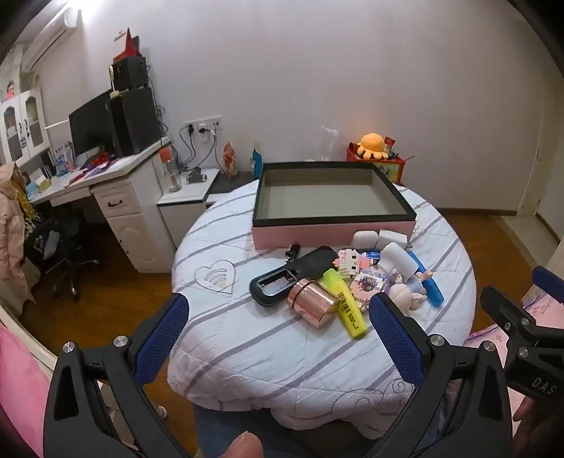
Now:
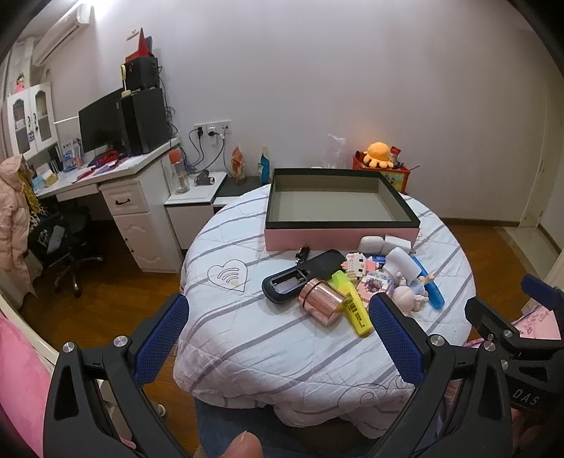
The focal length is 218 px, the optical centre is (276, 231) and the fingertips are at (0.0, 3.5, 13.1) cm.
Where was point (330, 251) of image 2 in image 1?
[321, 248]
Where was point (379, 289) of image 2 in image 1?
[373, 288]
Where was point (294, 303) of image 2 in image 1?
[283, 305]
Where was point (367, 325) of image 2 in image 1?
[362, 327]
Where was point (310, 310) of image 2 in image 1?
[299, 312]
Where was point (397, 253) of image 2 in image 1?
[393, 248]
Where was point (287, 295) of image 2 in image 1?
[275, 297]
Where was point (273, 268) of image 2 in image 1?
[261, 268]
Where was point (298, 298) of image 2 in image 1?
[287, 300]
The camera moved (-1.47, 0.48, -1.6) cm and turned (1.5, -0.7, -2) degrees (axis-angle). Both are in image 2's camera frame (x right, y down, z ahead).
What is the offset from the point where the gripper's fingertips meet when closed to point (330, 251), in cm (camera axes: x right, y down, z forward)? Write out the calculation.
In image 1: (321, 248)
Lens distortion: small
With the camera's turn undone = (321, 248) rotated by (-1.5, 0.7, 2) degrees = (323, 255)
Shift in x = 323 - 330 = -7 px, too small to triangulate
Depth ≈ 35.3 cm
Right of the camera ≈ 9.0 cm
Down from the camera ≈ 3.2 cm
From the fingertips = (right, down, depth) - fingertips = (9.0, 3.2, 35.3) - (0.0, 3.5, 13.1) = (9.0, -0.3, 22.2) cm
Between the fingers? no
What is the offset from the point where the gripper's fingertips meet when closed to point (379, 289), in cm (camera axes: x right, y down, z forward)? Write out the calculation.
In image 1: (373, 288)
Lens distortion: too large to triangulate
Depth ≈ 26.5 cm
Right of the camera ≈ 14.0 cm
Down from the camera ≈ 7.9 cm
From the fingertips = (right, down, depth) - fingertips = (14.0, 7.9, 26.5) - (0.0, 3.5, 13.1) = (14.0, 4.4, 13.4) cm
Between the fingers? no
